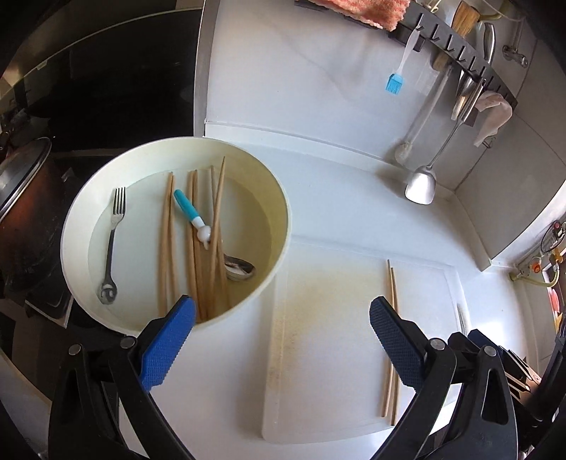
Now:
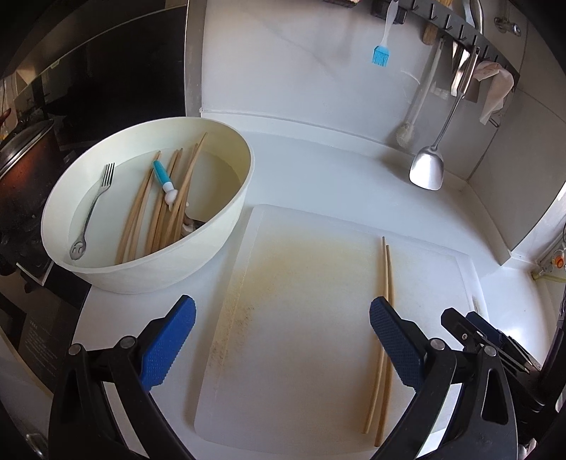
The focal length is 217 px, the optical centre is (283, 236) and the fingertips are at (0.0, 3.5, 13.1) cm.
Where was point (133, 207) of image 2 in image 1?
[161, 243]
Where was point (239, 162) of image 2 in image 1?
[263, 192]
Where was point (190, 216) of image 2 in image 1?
[228, 254]
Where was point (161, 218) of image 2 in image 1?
[197, 257]
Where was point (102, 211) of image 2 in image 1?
[124, 246]
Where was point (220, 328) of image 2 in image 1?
[273, 354]
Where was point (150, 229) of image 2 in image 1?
[188, 271]
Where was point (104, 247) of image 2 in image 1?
[139, 290]
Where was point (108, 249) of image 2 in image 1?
[145, 292]
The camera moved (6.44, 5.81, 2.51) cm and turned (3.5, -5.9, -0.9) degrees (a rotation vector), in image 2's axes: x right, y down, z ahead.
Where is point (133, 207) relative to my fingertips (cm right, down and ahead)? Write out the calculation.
In image 1: (161, 243)
Lens distortion: too large to triangulate
Depth by eye ≈ 22.0 cm
Right of the camera ≈ -18.7 cm
Down from the camera ≈ -3.6 cm
From the fingertips = (right, down, depth) - fingertips = (-18.7, -3.6, 22.0) - (0.0, 3.5, 13.1) = (-18.7, -7.1, 8.9) cm
If I closed now, would that point be between the fingertips? no
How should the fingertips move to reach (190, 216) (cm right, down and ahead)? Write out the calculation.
In image 1: (228, 254)
Lens distortion: too large to triangulate
Depth by eye ≈ 23.4 cm
Right of the camera ≈ -10.8 cm
Down from the camera ≈ -2.3 cm
From the fingertips = (right, down, depth) - fingertips = (-10.8, -2.3, 23.4) - (0.0, 3.5, 13.1) = (-10.8, -5.8, 10.3) cm
If I closed now, would that point be between the fingertips? no
